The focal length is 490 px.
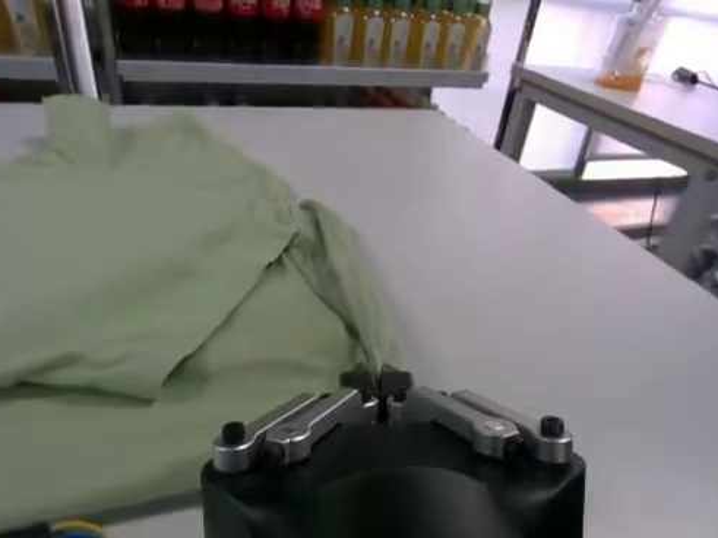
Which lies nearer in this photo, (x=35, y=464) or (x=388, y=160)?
(x=35, y=464)

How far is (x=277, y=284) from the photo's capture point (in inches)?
11.60

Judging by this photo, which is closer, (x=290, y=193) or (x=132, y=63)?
(x=290, y=193)

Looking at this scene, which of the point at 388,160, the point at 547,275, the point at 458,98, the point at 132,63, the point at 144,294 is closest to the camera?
the point at 144,294

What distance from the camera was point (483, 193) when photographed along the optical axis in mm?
465

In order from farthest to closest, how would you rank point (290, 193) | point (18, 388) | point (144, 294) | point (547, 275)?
point (290, 193) → point (547, 275) → point (144, 294) → point (18, 388)

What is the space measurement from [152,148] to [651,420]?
43.1 centimetres

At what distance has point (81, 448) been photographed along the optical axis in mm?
194

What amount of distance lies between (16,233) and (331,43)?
3.128 feet

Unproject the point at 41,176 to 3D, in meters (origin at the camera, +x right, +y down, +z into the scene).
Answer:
(-0.245, -0.072, 0.375)

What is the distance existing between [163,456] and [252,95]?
121.2 centimetres

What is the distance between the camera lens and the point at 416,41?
116.8cm

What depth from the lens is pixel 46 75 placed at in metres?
0.94

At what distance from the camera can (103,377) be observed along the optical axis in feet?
0.73

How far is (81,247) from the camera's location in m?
0.30

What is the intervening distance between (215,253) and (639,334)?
0.907 feet

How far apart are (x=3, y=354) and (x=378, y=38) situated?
1.10 metres

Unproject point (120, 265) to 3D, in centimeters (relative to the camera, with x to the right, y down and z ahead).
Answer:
(-14.0, -0.2, 28.6)

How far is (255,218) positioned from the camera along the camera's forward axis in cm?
35.0

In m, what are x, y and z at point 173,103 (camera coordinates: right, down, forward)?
(-0.476, -0.425, 1.251)

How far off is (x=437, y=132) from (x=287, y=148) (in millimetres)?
206

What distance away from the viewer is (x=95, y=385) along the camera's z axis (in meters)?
0.22

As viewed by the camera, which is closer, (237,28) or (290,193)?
(290,193)
